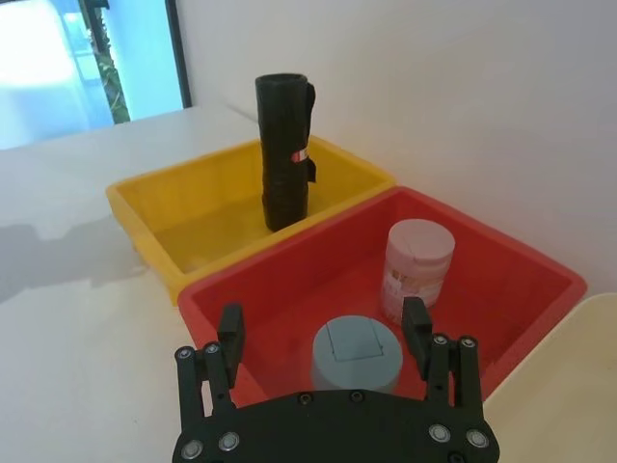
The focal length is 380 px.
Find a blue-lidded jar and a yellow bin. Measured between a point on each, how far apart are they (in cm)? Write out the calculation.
Blue-lidded jar: pixel (357, 352), depth ≈ 20.0 cm
Yellow bin: pixel (173, 199), depth ≈ 39.6 cm
Difference in the image plane ≈ 19.5 cm
Depth difference = 39.6 − 20.0 = 19.6 cm
Straight-line distance = √(difference in the image plane² + depth difference²) = √(19.5² + 19.6²) = 27.6 cm
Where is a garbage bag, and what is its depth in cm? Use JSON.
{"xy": [284, 153], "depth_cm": 35.1}
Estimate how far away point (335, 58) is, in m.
0.46
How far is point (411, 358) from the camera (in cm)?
28.3
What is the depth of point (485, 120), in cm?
34.2
